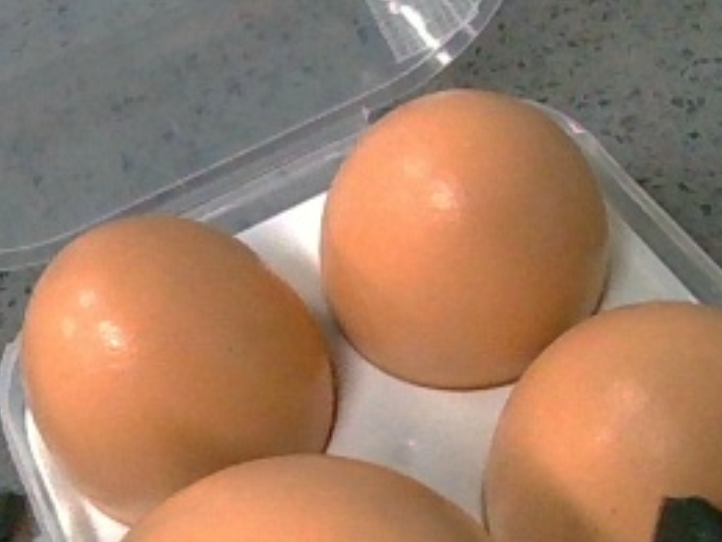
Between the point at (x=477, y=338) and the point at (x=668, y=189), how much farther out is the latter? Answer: The point at (x=668, y=189) sits 6.7cm further back.
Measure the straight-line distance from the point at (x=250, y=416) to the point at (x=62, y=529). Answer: 3.4cm or so.
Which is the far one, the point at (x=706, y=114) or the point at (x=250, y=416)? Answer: The point at (x=706, y=114), I'd say.
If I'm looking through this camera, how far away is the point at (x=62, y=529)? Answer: It's 15.0cm away.
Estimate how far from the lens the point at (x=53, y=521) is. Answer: Roughly 15.1cm from the viewpoint.
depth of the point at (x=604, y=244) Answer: The point at (x=604, y=244) sits about 15.6cm away.
